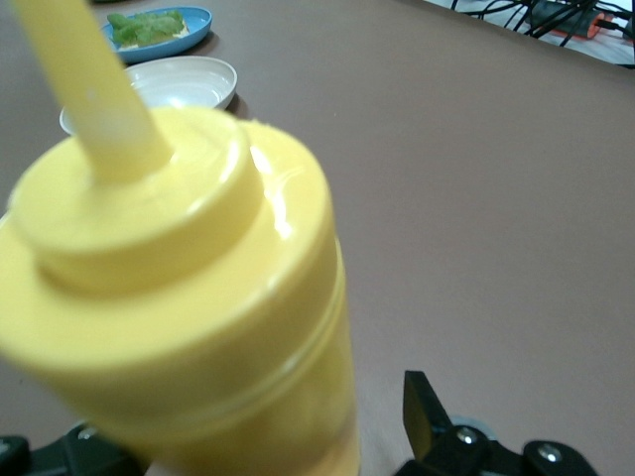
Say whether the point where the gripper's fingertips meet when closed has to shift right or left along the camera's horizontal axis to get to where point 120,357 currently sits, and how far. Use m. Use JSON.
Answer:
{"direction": "left", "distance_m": 0.023}

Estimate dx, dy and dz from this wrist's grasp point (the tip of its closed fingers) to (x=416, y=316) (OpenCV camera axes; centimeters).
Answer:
(6.8, -1.4, 6.5)

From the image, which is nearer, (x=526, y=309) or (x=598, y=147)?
(x=526, y=309)

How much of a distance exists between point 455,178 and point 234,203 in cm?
27.4

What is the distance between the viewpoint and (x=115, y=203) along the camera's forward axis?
0.226 feet

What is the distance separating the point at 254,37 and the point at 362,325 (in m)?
0.53

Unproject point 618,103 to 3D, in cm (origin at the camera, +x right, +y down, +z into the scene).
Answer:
(28.6, -13.0, 36.5)

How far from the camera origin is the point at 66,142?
79 mm

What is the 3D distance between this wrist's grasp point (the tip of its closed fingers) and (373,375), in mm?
60

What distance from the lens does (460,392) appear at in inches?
7.71

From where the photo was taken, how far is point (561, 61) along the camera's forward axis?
43.6 centimetres

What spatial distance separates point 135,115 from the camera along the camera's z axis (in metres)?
0.07

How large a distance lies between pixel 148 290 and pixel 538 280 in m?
0.24

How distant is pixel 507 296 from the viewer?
0.23m

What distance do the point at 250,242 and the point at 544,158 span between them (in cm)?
32.2

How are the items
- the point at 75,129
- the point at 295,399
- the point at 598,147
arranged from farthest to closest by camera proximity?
1. the point at 598,147
2. the point at 295,399
3. the point at 75,129

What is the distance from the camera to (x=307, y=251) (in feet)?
0.25

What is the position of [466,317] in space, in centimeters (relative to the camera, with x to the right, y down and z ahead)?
(8.6, 4.6, 22.5)

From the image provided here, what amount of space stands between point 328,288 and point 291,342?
0.02 meters

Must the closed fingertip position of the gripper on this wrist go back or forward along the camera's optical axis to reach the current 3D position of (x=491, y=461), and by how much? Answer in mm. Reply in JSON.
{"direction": "back", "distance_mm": 65}

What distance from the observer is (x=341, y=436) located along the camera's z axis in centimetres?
14.0

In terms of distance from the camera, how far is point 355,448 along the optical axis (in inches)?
6.74

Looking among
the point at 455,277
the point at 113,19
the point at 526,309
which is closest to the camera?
the point at 526,309

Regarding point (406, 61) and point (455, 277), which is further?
point (406, 61)

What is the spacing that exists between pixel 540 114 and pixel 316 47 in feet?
1.05

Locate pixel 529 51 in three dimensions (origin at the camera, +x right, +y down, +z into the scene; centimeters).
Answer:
(25.6, -23.1, 46.6)

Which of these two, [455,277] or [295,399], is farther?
[455,277]
